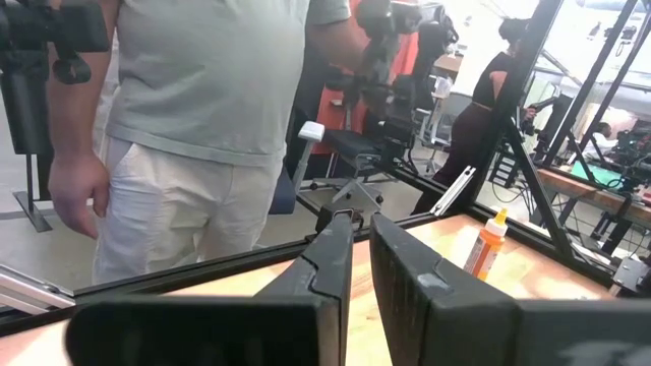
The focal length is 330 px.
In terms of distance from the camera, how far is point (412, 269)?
70mm

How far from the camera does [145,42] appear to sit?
40.8 cm

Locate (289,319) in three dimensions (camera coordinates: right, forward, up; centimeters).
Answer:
(-0.4, 3.4, -1.4)

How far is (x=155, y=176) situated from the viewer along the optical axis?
461 mm

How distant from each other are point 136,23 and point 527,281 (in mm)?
700

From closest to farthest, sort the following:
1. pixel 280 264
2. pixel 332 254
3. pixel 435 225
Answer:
pixel 332 254, pixel 280 264, pixel 435 225

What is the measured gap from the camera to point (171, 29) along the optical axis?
1.331 feet

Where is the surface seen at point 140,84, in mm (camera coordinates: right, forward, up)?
(-246, 433, 132)

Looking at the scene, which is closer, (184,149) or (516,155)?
(184,149)

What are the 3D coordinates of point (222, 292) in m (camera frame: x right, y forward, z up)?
(-0.113, 0.356, -0.117)

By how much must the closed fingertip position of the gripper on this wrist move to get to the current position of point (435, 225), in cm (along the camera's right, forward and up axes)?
(22.7, 61.1, -7.1)

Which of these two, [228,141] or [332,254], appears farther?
[228,141]

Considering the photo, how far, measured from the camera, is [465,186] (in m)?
0.815

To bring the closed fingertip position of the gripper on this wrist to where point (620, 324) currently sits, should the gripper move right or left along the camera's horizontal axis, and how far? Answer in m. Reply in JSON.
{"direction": "right", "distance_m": 0.021}

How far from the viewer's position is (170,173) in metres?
0.472

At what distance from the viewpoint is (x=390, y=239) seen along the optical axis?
0.087m

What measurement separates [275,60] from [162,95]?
165 millimetres

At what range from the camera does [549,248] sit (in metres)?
0.698

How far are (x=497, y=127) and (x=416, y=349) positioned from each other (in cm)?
81.2

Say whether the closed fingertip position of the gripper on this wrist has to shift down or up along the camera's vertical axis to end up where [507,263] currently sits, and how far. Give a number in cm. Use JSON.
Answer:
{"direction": "down", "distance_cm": 13.0}

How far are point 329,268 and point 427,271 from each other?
0.021m

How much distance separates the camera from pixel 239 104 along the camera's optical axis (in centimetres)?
48.1

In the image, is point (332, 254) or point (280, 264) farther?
point (280, 264)

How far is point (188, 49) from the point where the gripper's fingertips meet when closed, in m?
0.411

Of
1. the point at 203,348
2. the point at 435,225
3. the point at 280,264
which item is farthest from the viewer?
the point at 435,225

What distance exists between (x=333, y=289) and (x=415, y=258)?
24mm
